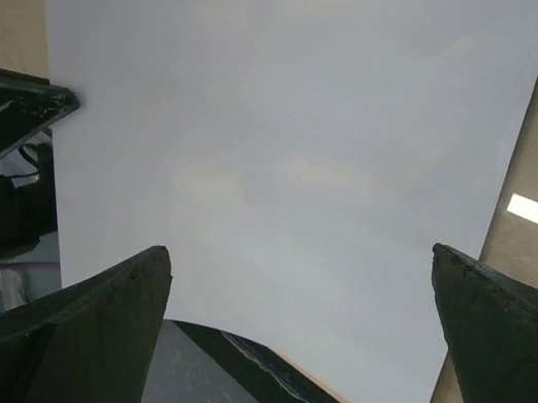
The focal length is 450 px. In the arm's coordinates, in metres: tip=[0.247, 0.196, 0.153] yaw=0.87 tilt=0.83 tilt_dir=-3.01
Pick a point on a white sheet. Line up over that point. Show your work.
White sheet: pixel (297, 62)
Spot straight below the gripper: (452, 169)
Gap right in the picture ≈ -0.109 m
Gap up in the picture ≈ 0.055 m
Picture right, in the arm's axes = (cos(yaw), sin(yaw)) = (cos(0.87), sin(0.87)) = (0.645, 0.764)
Picture up, in the arm's axes = (-sin(yaw), cos(yaw)) = (-0.764, 0.645)
Move = gap right * picture right + gap up * picture up = -0.109 * (0.645, 0.764) + 0.055 * (-0.764, 0.645) = (-0.112, -0.048) m
Goal = tip + move = (0.247, 0.196) + (-0.112, -0.048) = (0.135, 0.148) m
Distance to move = sqrt((-0.112)^2 + (-0.048)^2) = 0.122 m
Lined up before moving (within 0.02 m)? 0.122 >= 0.02, so no
